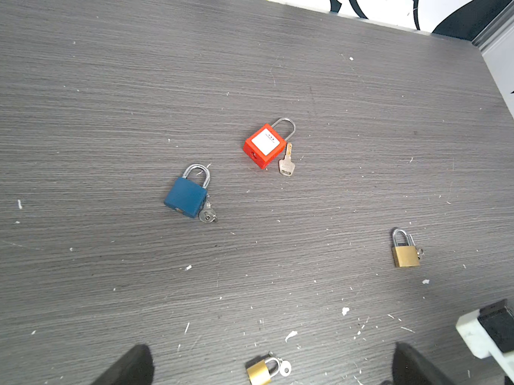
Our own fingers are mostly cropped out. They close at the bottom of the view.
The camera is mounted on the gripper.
[request] In gripper-forward terms, how far away is the blue padlock located at (188, 194) from the tips? (Unit: inches) No need to be exact. Return JSON.
[reply] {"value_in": 8}
[request] How much should the claw move across and up or down to aim at the small brass padlock located at (258, 373)? (Unit: inches) No need to be exact. Return JSON. Use signs: + is left and up.
[reply] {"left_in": 0, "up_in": -6}
[request] How far do the arm's fingertips sit from the key located at (286, 165)? (Unit: inches) No need to be exact. Return JSON.
[reply] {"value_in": 11}
[request] Exercise: find the lateral displacement from the fingertips to the blue padlock located at (188, 194). (Unit: inches) No need to be exact. Return JSON. Positive means left.
[reply] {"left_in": 4}
[request] To get the red padlock located at (263, 146) straight ahead of the gripper, up or down in its camera view? Return JSON.
[reply] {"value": "up"}
